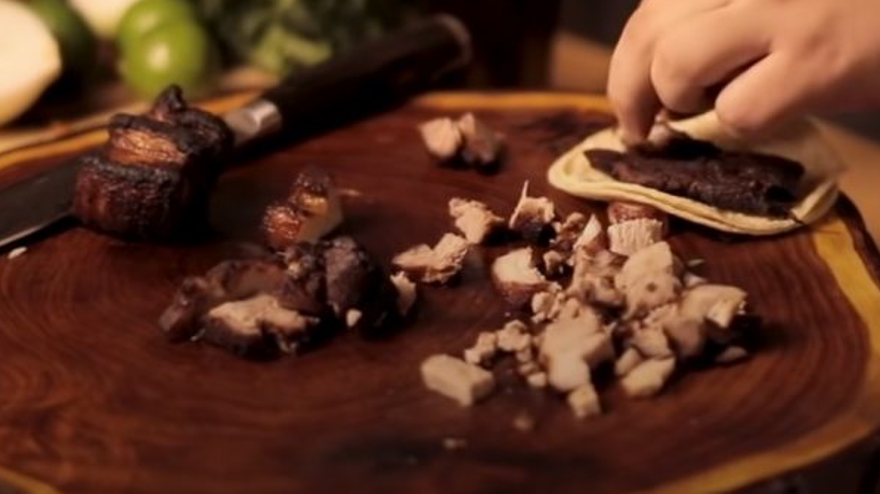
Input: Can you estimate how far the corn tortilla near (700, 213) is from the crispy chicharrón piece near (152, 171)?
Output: 0.24 meters
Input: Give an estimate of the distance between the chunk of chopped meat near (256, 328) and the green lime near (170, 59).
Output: 0.44 meters
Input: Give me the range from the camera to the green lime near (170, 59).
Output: 1.74 meters
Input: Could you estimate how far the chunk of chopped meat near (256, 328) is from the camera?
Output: 1.33 meters
